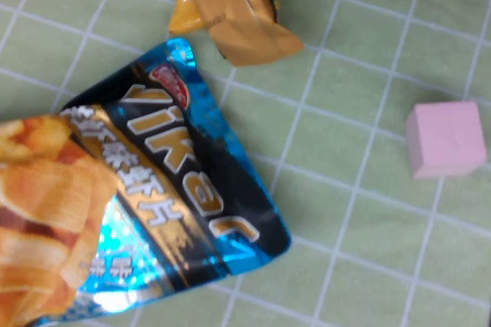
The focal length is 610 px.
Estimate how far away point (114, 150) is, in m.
0.327
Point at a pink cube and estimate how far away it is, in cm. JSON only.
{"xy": [445, 138], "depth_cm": 35.2}
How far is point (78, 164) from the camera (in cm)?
31.5
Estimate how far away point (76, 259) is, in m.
0.318
